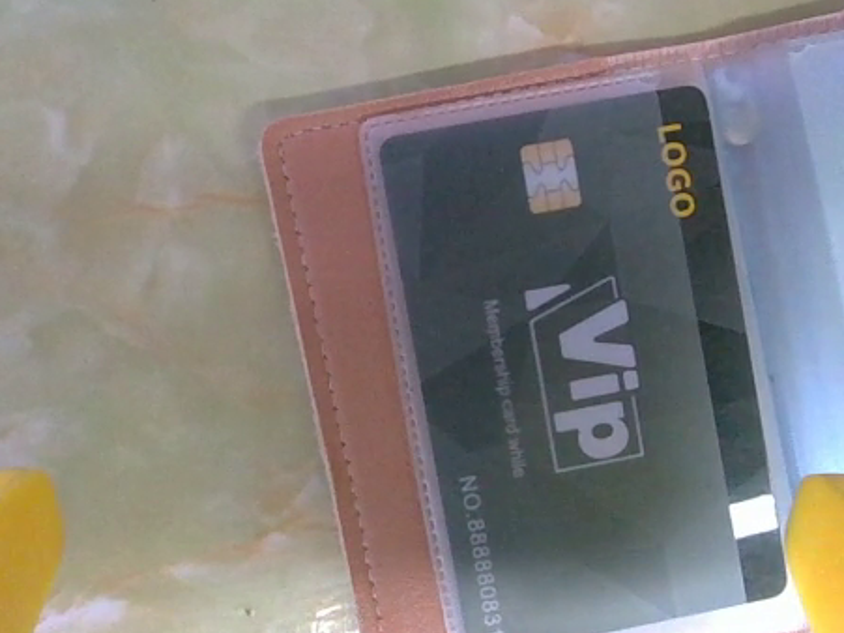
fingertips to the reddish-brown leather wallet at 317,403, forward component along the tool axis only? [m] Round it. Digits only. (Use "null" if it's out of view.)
0.03
